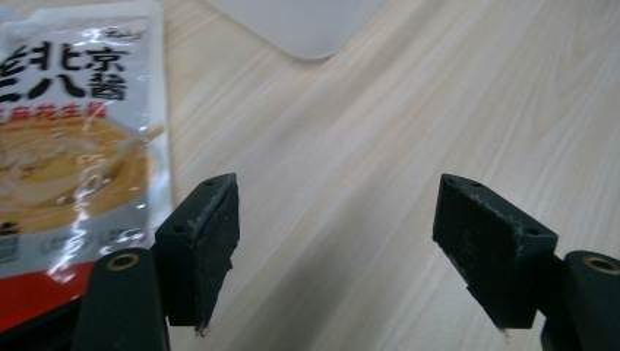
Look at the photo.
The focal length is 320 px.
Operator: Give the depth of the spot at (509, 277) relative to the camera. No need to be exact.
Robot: Around 67 mm.
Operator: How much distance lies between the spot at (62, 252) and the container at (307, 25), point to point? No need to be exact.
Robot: Around 173 mm.
